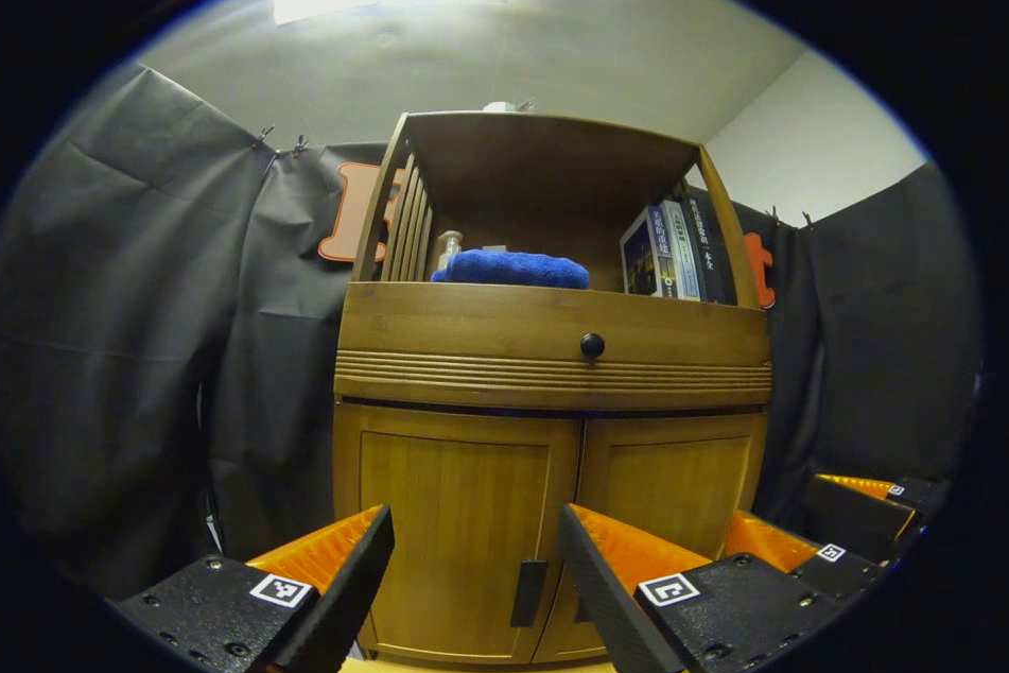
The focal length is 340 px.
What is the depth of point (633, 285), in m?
0.587
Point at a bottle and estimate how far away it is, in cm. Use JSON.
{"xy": [452, 237], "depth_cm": 61.4}
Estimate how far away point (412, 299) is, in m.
0.349
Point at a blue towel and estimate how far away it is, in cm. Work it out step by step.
Position in the image: (518, 269)
Edges: (448, 265), (587, 272)
Size in the image = √((587 − 448)² + (272 − 265)²) = 139 px
Physical size ≈ 16.8 cm
Depth = focal length × physical size ÷ size in the image = 340 × 16.8 ÷ 139 = 41.1 cm
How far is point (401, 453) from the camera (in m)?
0.326
